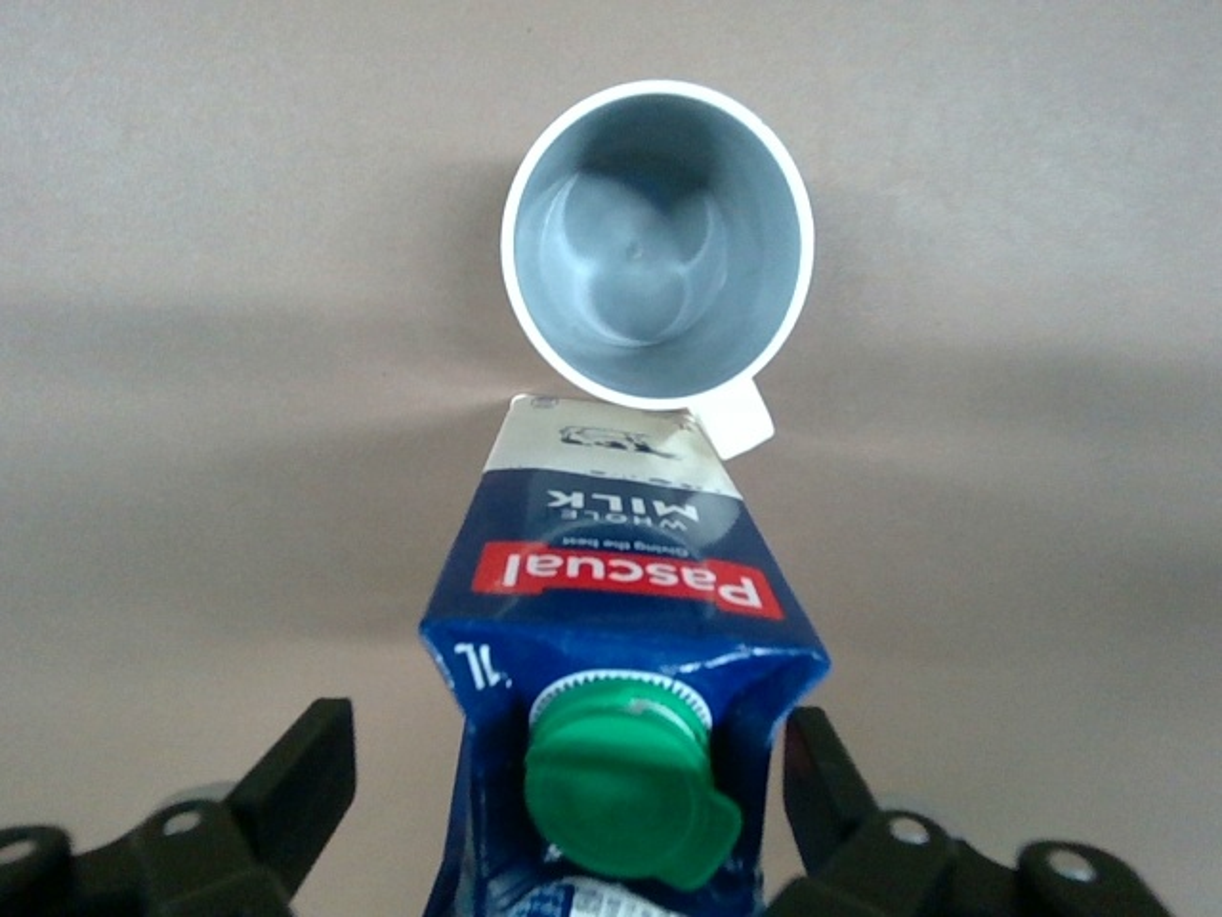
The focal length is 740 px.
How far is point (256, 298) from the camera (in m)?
0.28
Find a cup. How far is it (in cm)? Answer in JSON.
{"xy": [659, 224], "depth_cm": 27.5}
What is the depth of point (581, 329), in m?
0.27
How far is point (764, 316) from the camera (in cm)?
21.4
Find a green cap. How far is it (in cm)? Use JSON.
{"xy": [621, 793], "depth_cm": 11.6}
